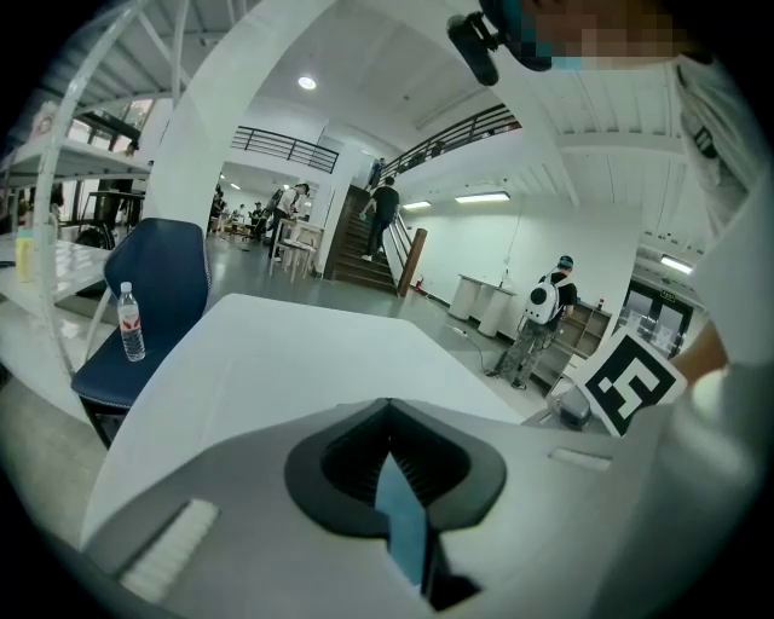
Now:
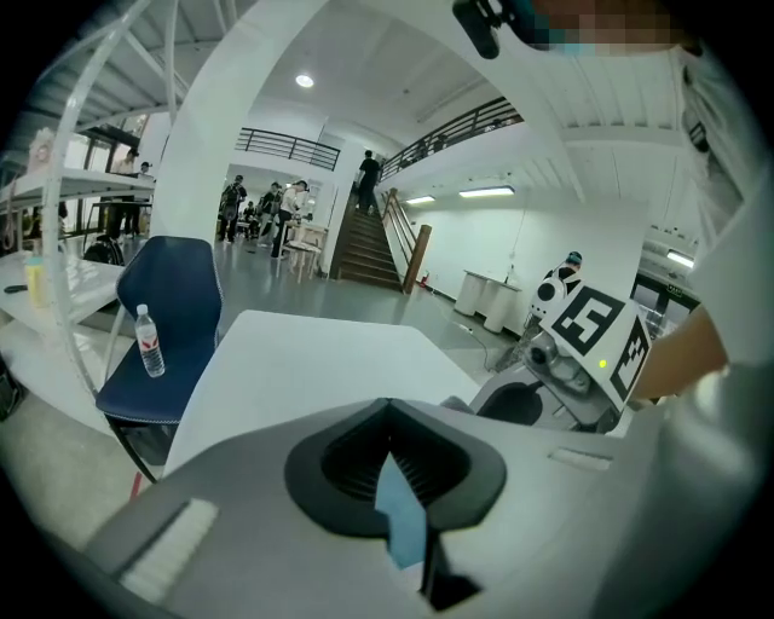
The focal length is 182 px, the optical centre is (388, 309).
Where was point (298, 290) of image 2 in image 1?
[291, 289]
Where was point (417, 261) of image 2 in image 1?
[412, 265]
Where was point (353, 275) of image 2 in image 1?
[348, 276]
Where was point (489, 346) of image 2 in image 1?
[483, 349]
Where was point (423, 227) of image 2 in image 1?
[419, 231]
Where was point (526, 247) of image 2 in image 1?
[521, 252]
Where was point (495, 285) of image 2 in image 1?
[489, 290]
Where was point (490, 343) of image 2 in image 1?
[484, 346]
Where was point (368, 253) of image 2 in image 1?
[363, 255]
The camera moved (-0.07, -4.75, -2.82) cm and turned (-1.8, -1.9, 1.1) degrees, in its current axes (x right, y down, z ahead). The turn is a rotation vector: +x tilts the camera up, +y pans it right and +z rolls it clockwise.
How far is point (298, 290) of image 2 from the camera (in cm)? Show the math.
Match in image 1: (291, 289)
Lens distortion: small
With the camera's turn undone = (291, 289) rotated by (1.8, 1.9, -1.1) degrees = (298, 285)
Disparity in y = 285 - 290 = -5 px, too small to triangulate
Estimated depth ≈ 188.9 cm
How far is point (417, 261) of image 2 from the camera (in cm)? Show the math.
Match in image 1: (412, 265)
Lens distortion: small
With the camera's turn undone = (412, 265) rotated by (1.8, 1.9, -1.1) degrees = (417, 258)
Disparity in y = 258 - 261 = -3 px, too small to triangulate
Estimated depth ≈ 303.4 cm
